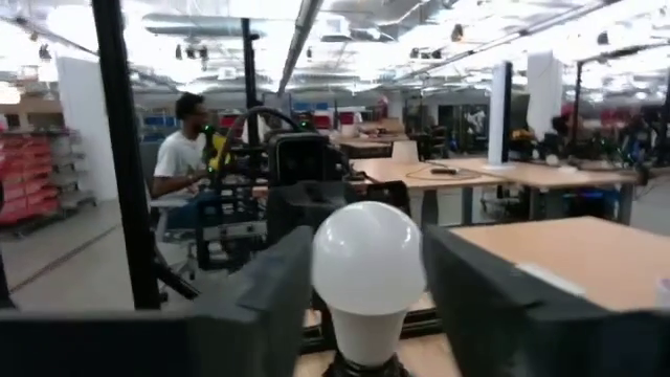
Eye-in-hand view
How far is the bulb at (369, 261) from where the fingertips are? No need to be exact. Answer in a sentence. The straight-line distance between the gripper tips and the bulb at (369, 261) is 4 centimetres.
